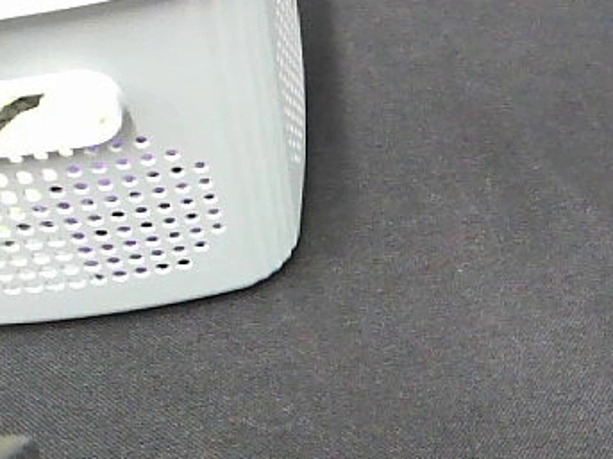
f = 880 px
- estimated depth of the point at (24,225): 14.5 in
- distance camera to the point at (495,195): 17.6 in
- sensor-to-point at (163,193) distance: 14.2 in
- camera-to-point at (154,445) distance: 14.8 in
